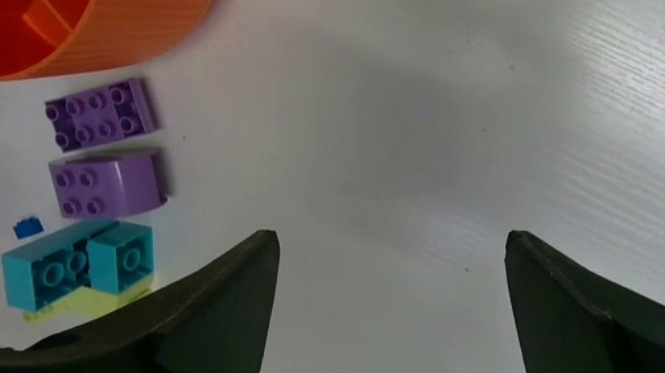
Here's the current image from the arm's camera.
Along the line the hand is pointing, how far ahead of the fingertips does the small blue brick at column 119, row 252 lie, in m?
Roughly 0.082 metres.
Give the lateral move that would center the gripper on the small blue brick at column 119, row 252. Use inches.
That's 6.4 inches to the left.
